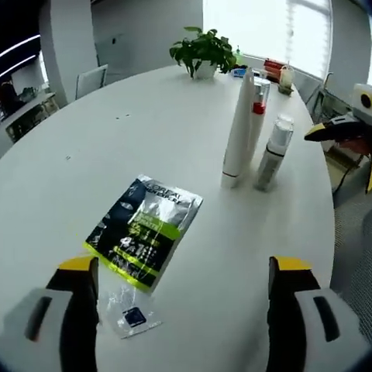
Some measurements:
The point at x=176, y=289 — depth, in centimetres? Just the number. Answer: 16.8
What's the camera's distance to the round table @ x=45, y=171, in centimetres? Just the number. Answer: 30.8
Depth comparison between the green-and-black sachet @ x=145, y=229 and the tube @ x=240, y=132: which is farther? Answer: green-and-black sachet
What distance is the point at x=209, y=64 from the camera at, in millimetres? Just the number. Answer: 707
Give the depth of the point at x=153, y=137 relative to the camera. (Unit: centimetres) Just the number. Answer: 37.3
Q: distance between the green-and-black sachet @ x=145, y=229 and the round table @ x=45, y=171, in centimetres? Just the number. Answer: 33.8
